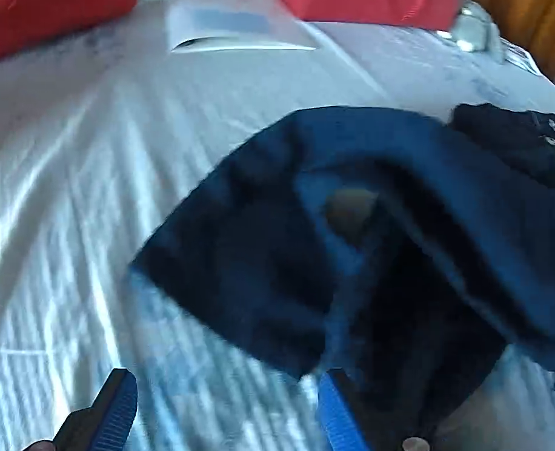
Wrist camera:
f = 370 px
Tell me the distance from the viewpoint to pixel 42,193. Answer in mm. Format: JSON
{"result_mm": 262}
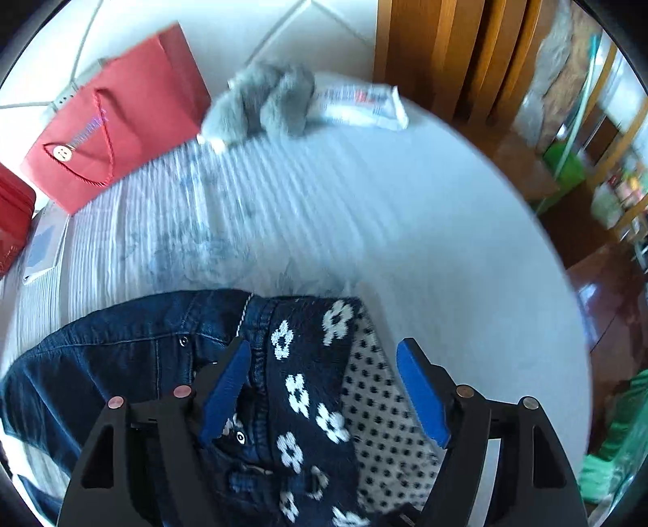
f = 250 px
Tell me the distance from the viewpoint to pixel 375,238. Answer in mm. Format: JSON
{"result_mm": 193}
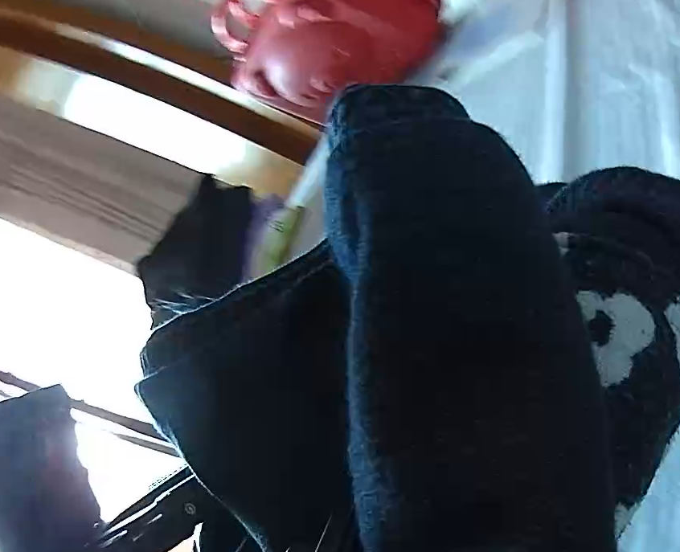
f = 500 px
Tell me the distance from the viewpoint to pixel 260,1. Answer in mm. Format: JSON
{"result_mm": 626}
